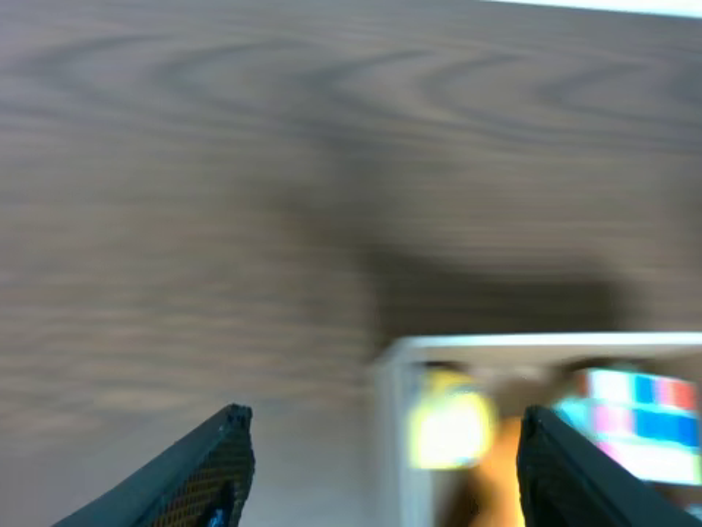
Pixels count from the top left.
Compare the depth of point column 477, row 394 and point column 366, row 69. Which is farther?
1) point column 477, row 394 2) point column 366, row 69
2)
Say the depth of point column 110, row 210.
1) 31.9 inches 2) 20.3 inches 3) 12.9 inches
3)
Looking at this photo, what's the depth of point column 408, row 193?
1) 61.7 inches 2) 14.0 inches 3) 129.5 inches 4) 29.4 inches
2)
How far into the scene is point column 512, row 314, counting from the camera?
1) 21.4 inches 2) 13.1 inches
2)
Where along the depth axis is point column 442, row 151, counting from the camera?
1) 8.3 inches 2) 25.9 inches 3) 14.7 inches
3)
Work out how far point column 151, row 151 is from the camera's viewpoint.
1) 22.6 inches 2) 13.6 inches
2)
